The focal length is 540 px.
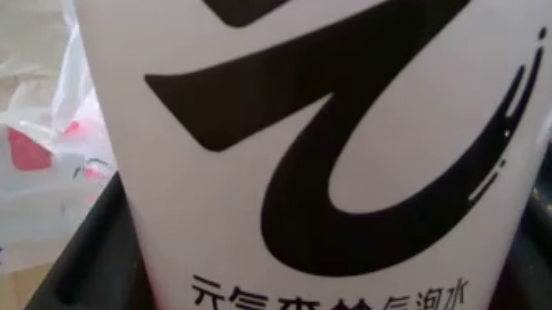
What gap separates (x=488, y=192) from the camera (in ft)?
0.225

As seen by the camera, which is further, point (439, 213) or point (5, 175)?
point (5, 175)

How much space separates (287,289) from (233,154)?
21 millimetres

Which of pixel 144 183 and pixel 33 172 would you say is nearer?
pixel 144 183

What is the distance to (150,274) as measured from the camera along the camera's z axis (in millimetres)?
84

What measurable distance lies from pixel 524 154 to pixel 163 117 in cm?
4.5

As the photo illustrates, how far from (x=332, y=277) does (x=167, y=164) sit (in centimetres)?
2.6

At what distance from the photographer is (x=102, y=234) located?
0.090 m

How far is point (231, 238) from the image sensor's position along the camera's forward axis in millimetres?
69

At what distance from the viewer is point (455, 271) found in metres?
0.074

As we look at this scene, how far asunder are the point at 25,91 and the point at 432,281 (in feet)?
1.134

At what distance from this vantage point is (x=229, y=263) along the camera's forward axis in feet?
0.232

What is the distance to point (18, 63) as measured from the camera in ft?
1.186

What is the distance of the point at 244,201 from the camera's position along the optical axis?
0.066 meters

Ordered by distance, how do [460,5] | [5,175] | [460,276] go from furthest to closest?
[5,175] → [460,276] → [460,5]

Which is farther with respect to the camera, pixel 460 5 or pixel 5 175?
pixel 5 175

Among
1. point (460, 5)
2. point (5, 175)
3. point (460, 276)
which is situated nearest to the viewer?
point (460, 5)

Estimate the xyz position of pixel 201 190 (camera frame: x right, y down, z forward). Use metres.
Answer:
(-0.009, 0.004, 0.067)

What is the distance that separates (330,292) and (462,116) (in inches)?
1.12

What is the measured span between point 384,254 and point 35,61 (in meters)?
0.358

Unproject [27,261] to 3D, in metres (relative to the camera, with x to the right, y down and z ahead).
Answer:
(-0.115, 0.049, 0.244)

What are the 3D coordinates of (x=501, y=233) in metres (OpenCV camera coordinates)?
(0.032, 0.011, 0.076)

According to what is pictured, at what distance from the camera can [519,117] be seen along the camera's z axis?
0.064 metres
